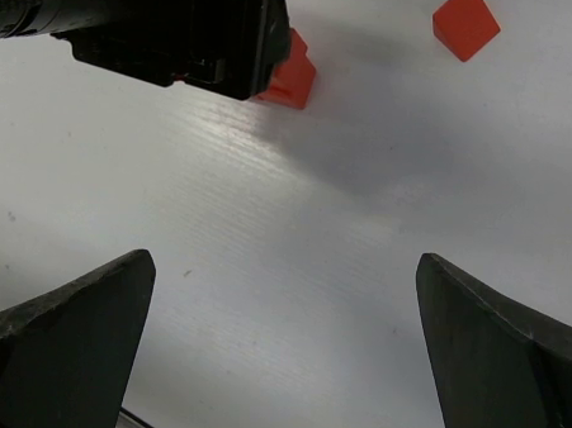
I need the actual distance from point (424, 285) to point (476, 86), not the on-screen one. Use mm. approx. 201 millimetres
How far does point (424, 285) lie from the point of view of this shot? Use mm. approx. 140 millimetres
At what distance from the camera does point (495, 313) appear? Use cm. approx. 9.4 centimetres
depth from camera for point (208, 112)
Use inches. approx. 13.9 inches
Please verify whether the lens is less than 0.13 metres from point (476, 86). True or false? false
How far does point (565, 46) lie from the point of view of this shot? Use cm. approx. 28.2 centimetres
